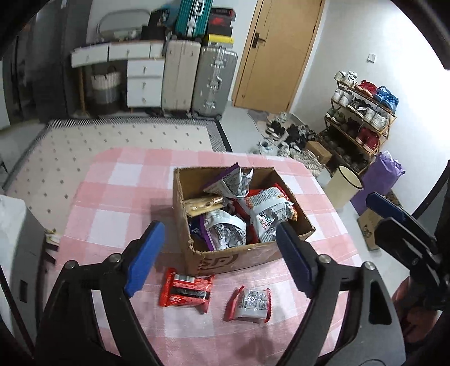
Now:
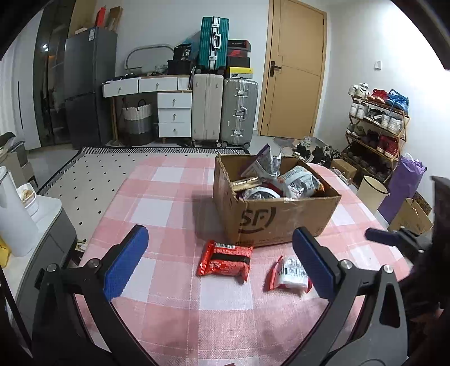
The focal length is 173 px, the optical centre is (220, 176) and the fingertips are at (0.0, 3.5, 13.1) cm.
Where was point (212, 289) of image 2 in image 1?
[175, 319]
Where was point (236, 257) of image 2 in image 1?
[196, 291]
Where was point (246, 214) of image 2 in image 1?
[205, 261]
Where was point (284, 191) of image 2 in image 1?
[251, 218]
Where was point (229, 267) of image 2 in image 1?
[189, 302]
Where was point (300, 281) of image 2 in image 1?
[259, 314]
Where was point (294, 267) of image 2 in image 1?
[254, 299]
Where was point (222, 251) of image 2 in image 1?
[181, 285]
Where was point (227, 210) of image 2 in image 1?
[185, 247]
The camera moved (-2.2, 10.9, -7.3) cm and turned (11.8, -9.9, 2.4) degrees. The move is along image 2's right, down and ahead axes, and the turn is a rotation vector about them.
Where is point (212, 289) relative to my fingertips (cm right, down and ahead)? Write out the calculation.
Same point in image 1: (175, 319)
Lens distortion: too large to triangulate
Estimated depth: about 24.9 cm
Right of the camera: about -1.4 cm
Down from the camera: about 19.1 cm
Offset = (right, down, depth) - fingertips = (-1.4, 19.1, 24.9) - (0.0, 3.5, 13.1) = (-1.4, 15.6, 11.8) cm
Between the fingers? no
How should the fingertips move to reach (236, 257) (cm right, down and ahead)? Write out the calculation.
Same point in image 1: (196, 291)
Lens distortion: too large to triangulate
Estimated depth: about 28.5 cm
Right of the camera: about 2.9 cm
Down from the camera: about 14.4 cm
Offset = (right, down, depth) - fingertips = (2.9, 14.4, 28.5) - (0.0, 3.5, 13.1) = (2.9, 10.9, 15.4) cm
Between the fingers? no
